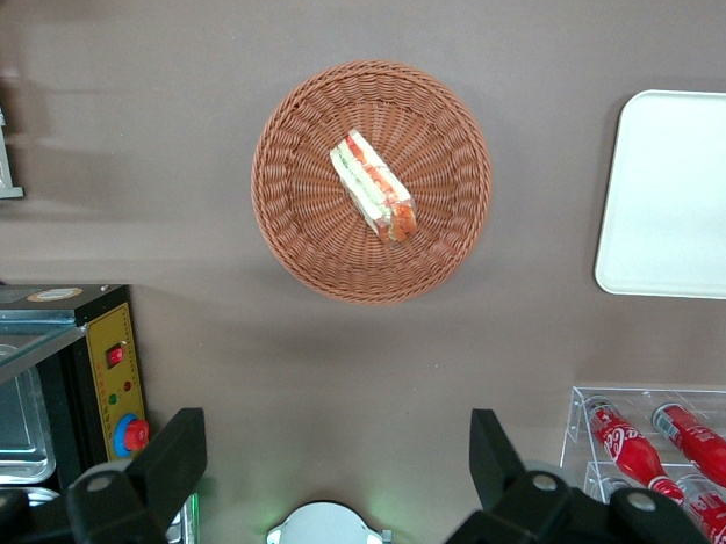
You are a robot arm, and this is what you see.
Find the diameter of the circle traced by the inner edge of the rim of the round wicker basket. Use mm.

About 275 millimeters

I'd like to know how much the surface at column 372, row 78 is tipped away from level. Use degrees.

About 54°

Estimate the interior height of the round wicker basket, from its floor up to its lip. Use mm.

About 44 millimeters

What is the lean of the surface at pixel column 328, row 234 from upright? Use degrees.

About 89°

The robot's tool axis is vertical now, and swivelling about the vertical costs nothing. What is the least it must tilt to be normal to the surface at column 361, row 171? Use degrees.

About 51°

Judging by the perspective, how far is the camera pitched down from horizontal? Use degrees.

About 76°

